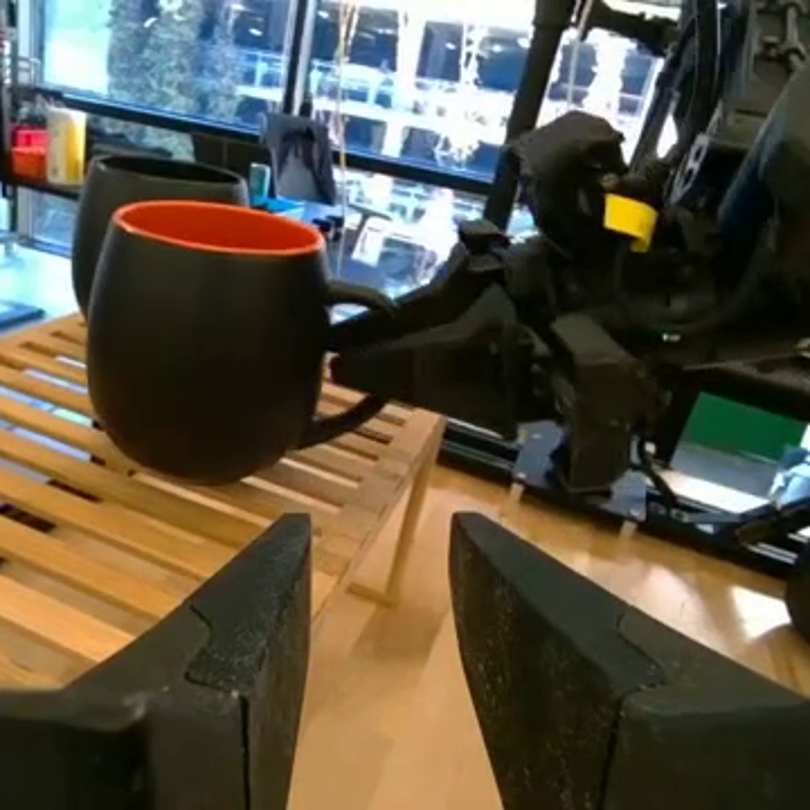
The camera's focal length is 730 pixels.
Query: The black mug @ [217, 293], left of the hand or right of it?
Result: Left.
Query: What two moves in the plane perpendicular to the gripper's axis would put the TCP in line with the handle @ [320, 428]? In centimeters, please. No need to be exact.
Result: 1 cm to the left, then 6 cm down.
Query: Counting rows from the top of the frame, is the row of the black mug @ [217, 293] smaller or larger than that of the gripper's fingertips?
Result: Smaller.
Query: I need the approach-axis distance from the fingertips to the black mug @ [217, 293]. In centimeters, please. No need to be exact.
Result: About 17 cm.
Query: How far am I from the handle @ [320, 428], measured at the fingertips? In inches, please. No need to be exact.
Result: About 9 in.
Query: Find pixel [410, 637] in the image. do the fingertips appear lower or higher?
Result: Higher.
